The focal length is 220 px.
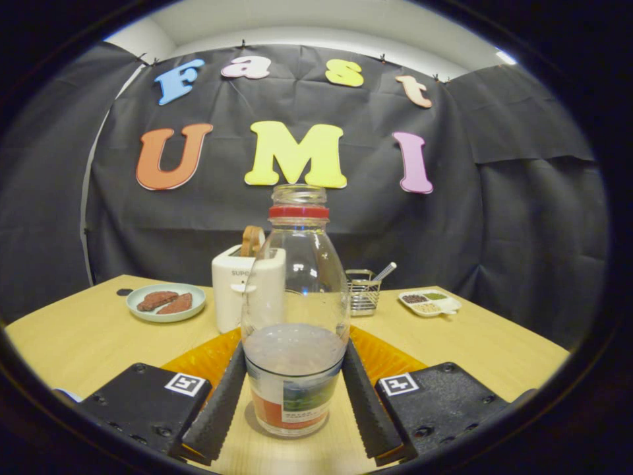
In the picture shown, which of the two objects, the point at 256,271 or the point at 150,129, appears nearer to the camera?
the point at 256,271

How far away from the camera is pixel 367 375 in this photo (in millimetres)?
79

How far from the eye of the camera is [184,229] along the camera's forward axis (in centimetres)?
62.2

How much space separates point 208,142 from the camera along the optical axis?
25.02 inches

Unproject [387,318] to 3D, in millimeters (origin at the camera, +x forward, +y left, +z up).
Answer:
(440, -165, -208)

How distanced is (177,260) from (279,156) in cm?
53.6

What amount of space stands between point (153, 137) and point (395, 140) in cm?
97.0

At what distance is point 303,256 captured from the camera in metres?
0.103

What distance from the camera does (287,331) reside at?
0.308 ft

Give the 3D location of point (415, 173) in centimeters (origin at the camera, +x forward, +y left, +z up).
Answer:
(74.7, -39.1, 28.7)

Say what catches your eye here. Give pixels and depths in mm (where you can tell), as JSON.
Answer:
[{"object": "small white dish", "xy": [428, 303], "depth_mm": 500}, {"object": "white toaster", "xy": [232, 293], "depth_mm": 311}, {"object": "orange ribbed coaster", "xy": [202, 359], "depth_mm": 84}, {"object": "wooden table", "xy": [83, 336]}, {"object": "pale plate", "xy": [166, 303], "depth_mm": 400}, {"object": "wire basket", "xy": [364, 290]}]

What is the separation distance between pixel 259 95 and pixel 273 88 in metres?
0.073

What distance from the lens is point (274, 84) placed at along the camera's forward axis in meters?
0.671

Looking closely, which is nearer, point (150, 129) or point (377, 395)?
point (377, 395)

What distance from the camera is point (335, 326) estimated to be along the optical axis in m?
0.102

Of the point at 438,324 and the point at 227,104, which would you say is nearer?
the point at 438,324

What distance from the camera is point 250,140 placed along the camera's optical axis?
661mm

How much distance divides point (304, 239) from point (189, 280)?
691mm
